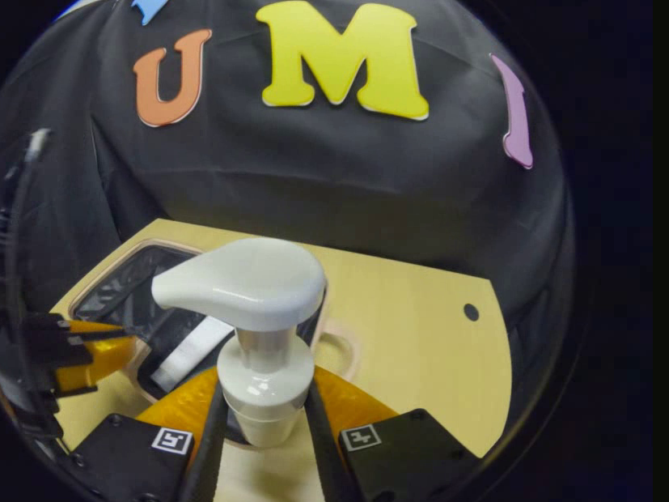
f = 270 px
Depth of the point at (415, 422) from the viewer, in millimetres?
69
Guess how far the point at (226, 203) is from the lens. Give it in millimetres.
640
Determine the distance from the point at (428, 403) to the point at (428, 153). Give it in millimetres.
546
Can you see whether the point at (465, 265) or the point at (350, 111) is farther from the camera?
point at (465, 265)
